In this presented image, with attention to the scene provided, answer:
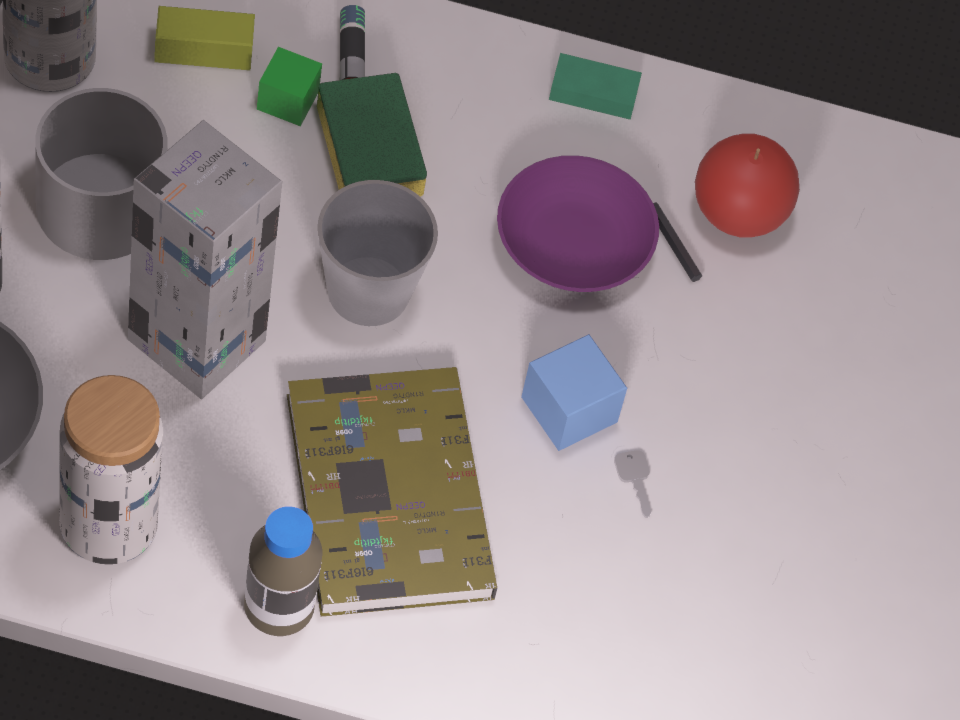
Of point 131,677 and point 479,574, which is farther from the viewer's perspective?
point 131,677

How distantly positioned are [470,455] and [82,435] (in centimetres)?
29.7

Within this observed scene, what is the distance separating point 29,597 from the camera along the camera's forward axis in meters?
2.195

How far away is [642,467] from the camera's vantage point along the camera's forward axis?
2.293 metres

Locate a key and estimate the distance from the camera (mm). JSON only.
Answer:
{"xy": [634, 475], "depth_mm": 2289}

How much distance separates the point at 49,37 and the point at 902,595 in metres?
0.704

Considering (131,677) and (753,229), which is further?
(131,677)

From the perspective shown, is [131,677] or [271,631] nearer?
[271,631]

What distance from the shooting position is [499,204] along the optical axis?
7.763ft

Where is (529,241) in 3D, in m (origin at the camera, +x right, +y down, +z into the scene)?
(0.035, -0.084, 2.377)

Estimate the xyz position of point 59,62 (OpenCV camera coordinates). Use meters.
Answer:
(-0.297, -0.210, 2.371)

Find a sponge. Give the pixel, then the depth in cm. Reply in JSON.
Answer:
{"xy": [371, 132], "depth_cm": 238.2}

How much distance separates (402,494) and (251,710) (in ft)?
3.220

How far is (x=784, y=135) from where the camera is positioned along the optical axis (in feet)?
8.055

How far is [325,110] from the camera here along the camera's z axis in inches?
94.05

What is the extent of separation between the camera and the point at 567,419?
7.410 ft

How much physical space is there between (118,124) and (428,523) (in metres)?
0.366

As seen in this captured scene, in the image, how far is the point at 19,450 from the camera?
2203 mm

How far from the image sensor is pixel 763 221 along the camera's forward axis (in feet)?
7.752
